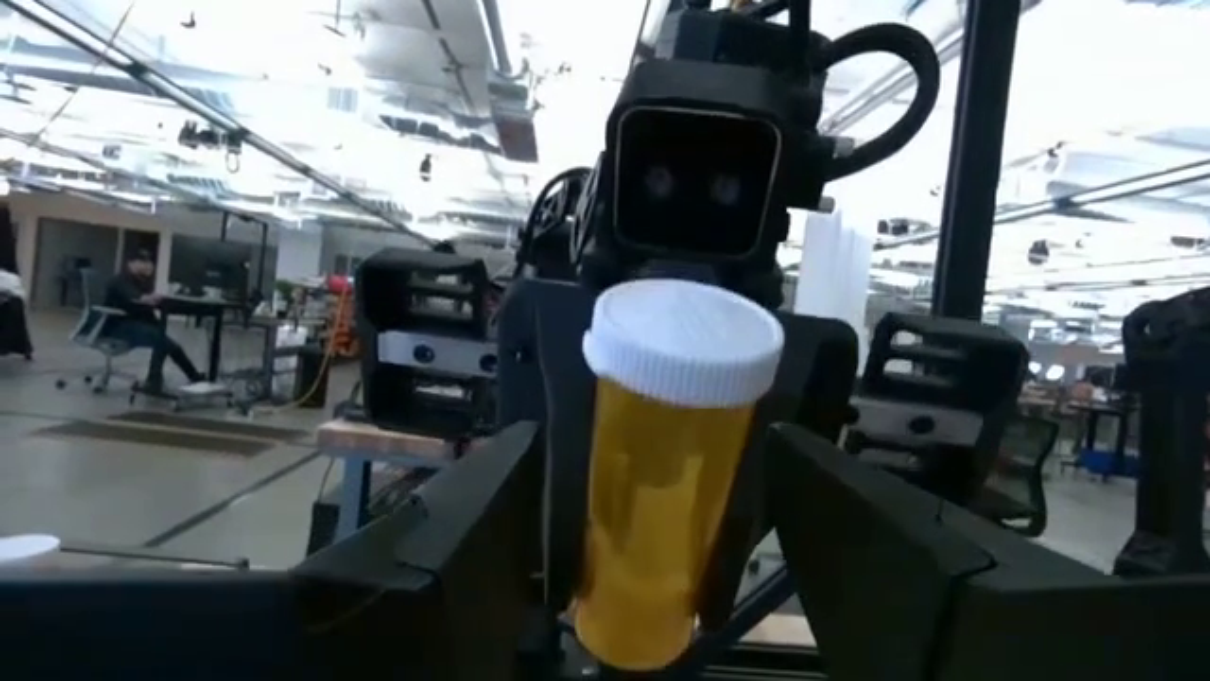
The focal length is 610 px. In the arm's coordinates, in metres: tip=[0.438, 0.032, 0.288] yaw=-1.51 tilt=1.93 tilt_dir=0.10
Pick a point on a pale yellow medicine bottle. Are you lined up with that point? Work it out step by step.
Pale yellow medicine bottle: pixel (683, 341)
Going straight down, the gripper lands at: (655, 547)
Error right in the picture ≈ -0.001 m
Error up in the picture ≈ -0.014 m (as if seen from straight overhead; perspective puts the point's pixel above the landing spot)
Picture right, in the arm's axes = (cos(yaw), sin(yaw)) = (cos(-1.51), sin(-1.51)) = (0.061, -0.998)
Picture up, in the arm's axes = (-sin(yaw), cos(yaw)) = (0.998, 0.061)
Move = error right · picture right + error up · picture up = -0.001 · (0.061, -0.998) + (-0.014) · (0.998, 0.061) = (-0.014, 0.000) m
New position = tip + move = (0.438, 0.032) + (-0.014, 0.000) = (0.424, 0.032) m
Distance to move = √((-0.014)² + 0.000²) = 0.014 m
Lined up (within 0.02 m)? 0.014 < 0.02, so yes
